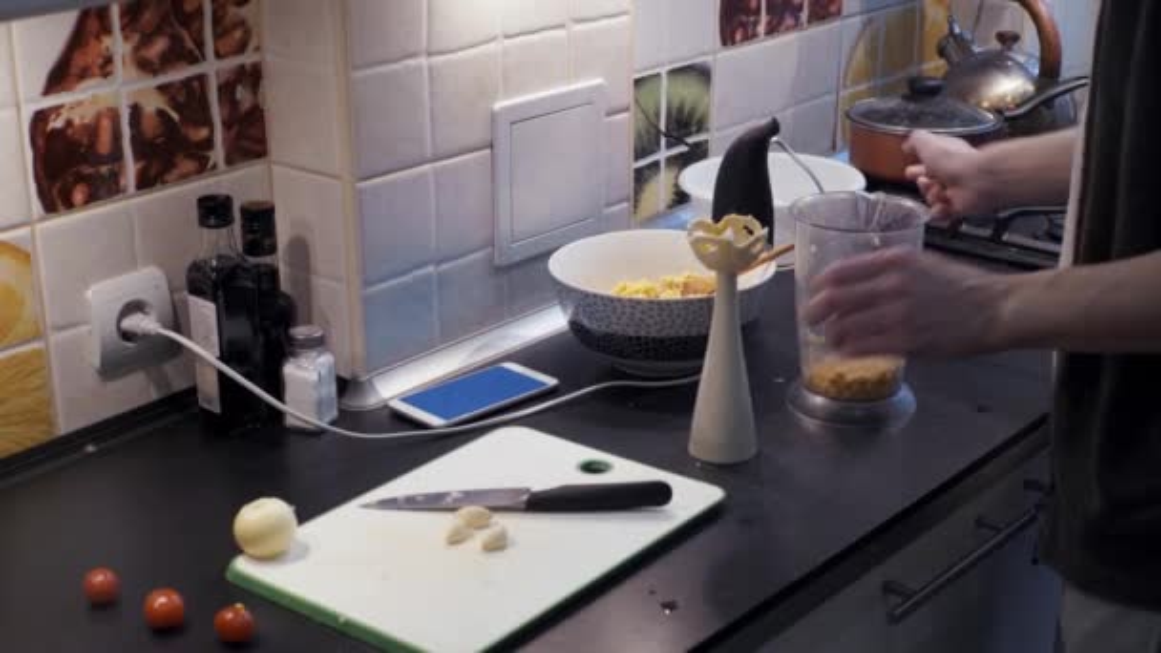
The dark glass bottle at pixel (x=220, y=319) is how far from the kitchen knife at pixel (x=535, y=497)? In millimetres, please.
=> 330mm or so.
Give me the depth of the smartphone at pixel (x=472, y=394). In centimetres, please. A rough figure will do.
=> 211cm from the camera.
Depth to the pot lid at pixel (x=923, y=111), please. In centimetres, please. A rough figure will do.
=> Somewhere near 256cm.
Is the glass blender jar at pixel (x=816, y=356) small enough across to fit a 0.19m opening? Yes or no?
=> yes
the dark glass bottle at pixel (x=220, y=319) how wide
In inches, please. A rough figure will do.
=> Probably around 2in.
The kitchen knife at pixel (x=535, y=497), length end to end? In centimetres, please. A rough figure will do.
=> It measures roughly 24cm.
